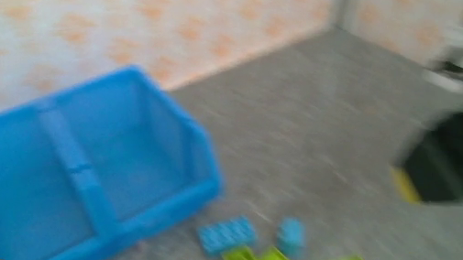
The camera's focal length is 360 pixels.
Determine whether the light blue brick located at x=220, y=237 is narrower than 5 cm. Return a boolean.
True
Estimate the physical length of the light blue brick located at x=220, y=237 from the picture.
Probably 6.6 cm.
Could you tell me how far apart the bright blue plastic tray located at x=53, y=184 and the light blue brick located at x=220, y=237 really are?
~26.5 cm
